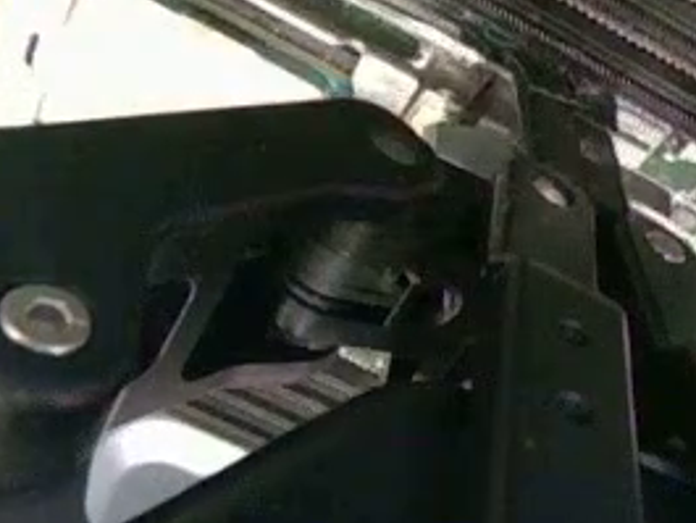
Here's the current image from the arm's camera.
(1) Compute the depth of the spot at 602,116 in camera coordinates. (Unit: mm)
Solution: Maybe 144mm.
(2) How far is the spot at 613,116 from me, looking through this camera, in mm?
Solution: 145mm or so.
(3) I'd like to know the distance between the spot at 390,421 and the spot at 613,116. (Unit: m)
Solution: About 0.079m, straight-line.
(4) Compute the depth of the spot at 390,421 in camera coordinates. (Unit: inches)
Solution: It's roughly 3.2in from the lens.
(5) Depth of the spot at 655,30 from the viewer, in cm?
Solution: Approximately 13.9cm.
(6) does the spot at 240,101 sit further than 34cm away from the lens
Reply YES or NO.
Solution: NO.
